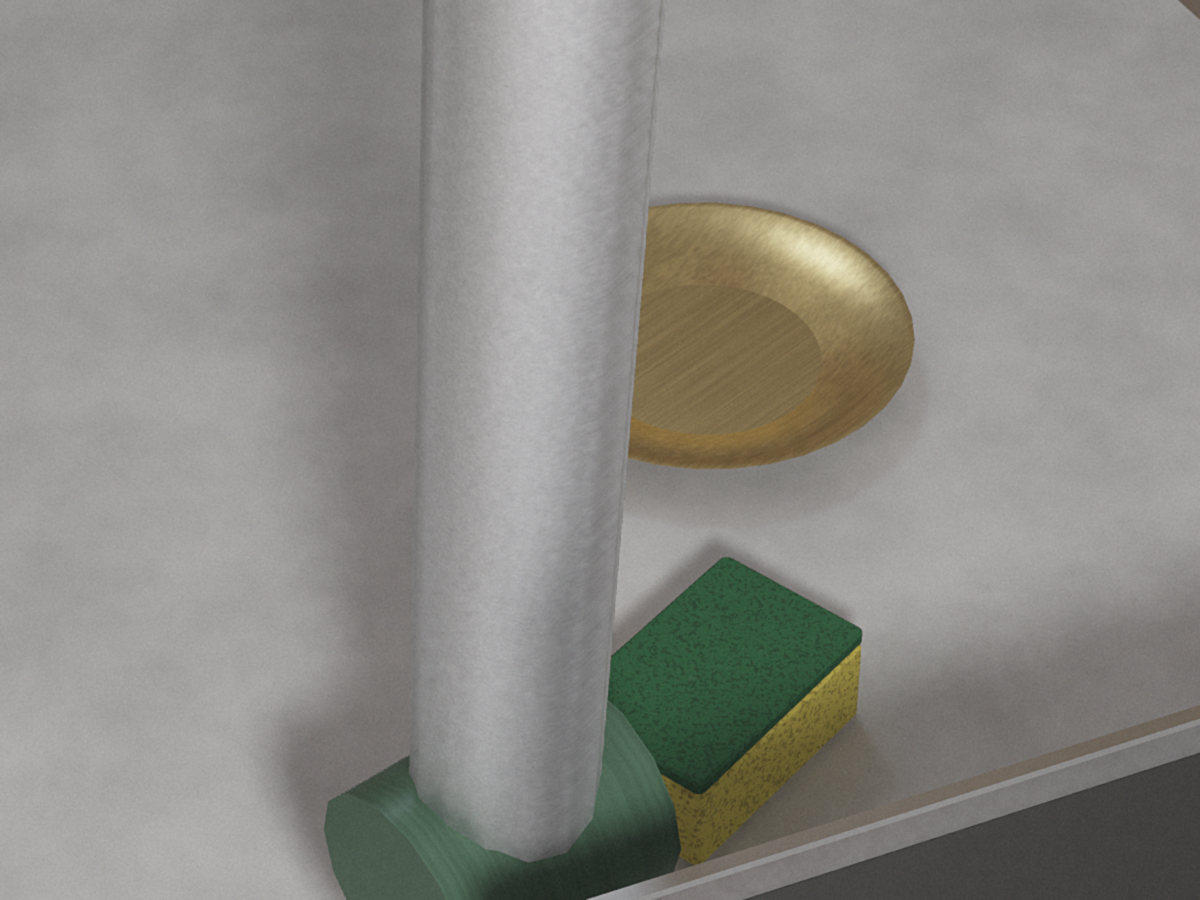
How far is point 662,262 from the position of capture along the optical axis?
1295mm

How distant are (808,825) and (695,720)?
0.185ft

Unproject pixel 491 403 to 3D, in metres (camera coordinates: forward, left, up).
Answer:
(0.770, 0.025, 0.011)

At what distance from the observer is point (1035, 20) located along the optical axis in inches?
56.46

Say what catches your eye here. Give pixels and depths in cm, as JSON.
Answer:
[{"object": "plate", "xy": [759, 338], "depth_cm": 126.9}]

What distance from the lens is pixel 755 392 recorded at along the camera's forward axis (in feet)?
4.085

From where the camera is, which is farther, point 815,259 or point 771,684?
point 815,259

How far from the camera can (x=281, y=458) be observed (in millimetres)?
1224

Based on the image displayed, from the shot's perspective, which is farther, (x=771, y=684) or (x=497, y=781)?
(x=771, y=684)

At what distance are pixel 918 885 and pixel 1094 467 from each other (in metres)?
0.426

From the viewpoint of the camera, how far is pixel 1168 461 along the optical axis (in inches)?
48.11

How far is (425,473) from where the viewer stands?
0.805 metres

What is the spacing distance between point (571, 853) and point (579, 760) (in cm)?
3.8

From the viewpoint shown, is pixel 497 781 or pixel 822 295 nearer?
pixel 497 781

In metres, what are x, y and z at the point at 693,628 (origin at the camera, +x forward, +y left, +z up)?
(1.100, -0.031, -0.059)

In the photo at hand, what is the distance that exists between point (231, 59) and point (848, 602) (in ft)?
1.349

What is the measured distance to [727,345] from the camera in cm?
126.6

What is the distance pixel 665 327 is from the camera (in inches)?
50.14
